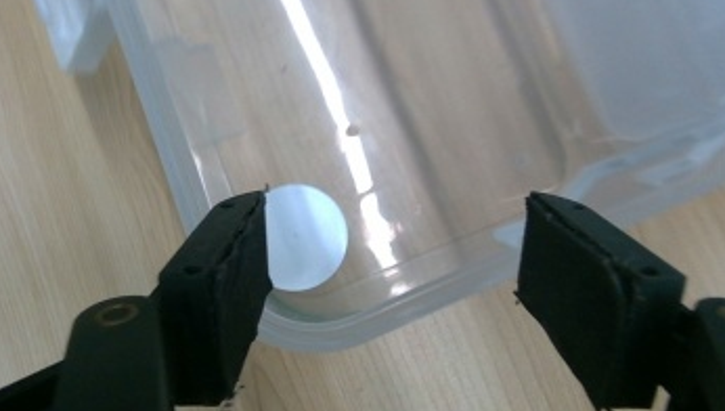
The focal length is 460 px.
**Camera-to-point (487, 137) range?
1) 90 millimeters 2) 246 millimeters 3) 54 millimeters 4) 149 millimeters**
2)

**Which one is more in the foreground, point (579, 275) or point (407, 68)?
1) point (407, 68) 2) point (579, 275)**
2)

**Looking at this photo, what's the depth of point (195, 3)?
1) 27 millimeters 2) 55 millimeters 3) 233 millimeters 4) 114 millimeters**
3)

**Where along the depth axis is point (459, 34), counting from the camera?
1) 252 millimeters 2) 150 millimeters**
1)

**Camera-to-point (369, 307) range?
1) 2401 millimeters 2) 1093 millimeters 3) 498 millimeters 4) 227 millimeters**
4)

